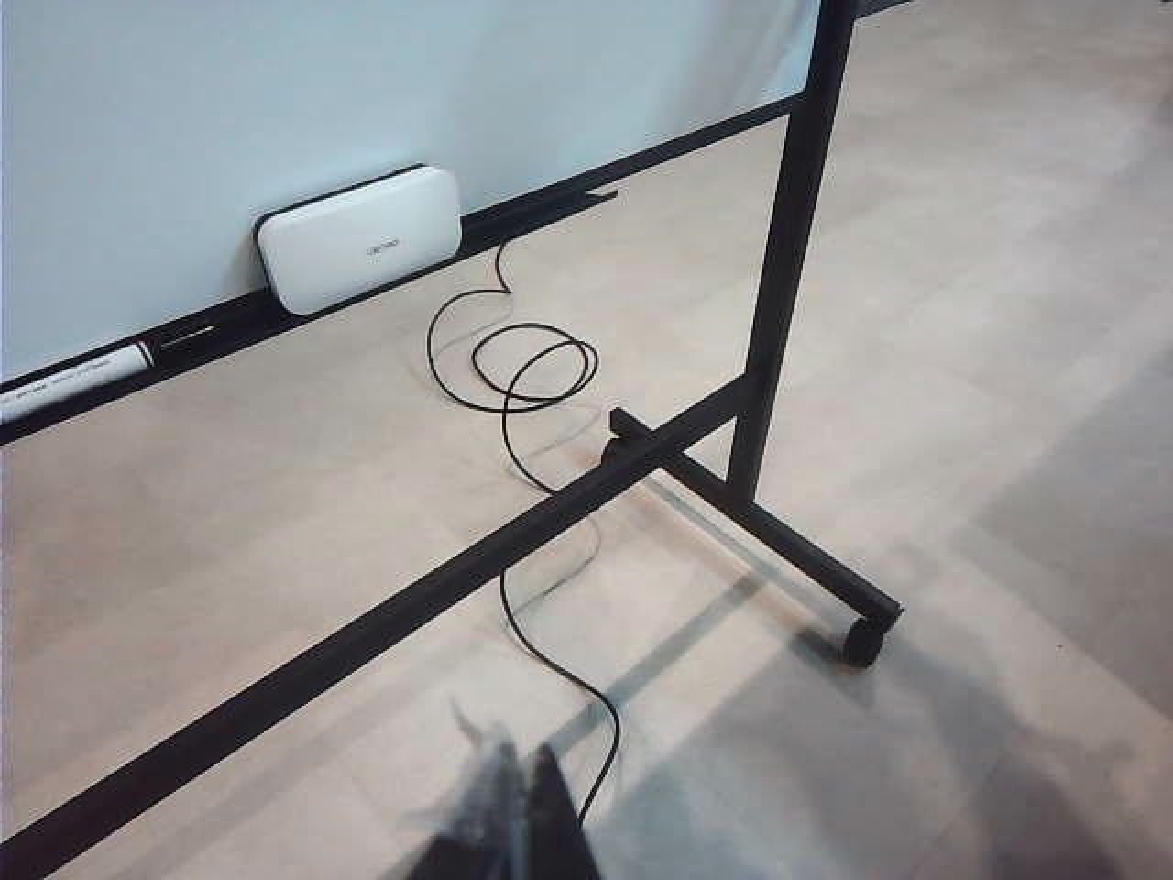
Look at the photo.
- Does the width of the small white box @ (x=336, y=246) fall short of 0.15 metres? Yes or no?
- yes
- To get to the small white box @ (x=336, y=246), what vertical direction in the photo does the castor wheel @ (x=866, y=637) need to move in?
- up
- To reach the castor wheel, which way would the small white box @ (x=336, y=246) need to slide across the image, right or left?
- right
